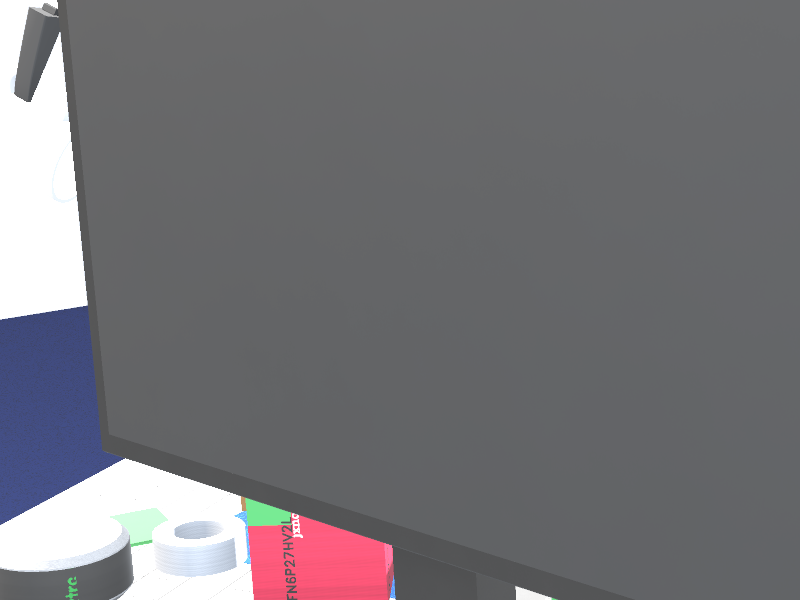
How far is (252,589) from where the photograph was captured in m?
1.081

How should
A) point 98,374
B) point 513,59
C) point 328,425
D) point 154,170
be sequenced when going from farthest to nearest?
point 98,374, point 154,170, point 328,425, point 513,59

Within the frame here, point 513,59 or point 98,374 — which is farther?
point 98,374

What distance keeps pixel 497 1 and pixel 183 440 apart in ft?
1.087

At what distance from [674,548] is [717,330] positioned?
9.5cm

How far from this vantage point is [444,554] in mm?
835

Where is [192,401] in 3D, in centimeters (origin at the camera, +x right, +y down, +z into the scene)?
(-10.6, 5.2, 95.4)

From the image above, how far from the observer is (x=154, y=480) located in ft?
4.211

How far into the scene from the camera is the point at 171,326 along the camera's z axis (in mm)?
954

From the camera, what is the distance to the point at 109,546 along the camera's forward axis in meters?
1.066

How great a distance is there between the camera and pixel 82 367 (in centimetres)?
414.2

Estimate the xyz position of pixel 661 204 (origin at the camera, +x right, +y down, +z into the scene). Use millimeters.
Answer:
(98, -36, 702)

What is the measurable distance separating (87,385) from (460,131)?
3.305 metres

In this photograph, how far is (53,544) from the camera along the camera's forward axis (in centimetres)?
107.2

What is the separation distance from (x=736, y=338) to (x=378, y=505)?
233 mm

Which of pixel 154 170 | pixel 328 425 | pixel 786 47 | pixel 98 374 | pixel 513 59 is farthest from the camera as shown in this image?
pixel 98 374

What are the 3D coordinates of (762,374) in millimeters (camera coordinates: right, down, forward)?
(133, 27, 684)

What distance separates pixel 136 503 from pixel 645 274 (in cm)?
60.7

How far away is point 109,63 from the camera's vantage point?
3.106 feet

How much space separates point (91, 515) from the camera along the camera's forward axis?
111.7cm

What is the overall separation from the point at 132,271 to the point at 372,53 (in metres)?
0.229

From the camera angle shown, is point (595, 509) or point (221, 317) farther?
point (221, 317)
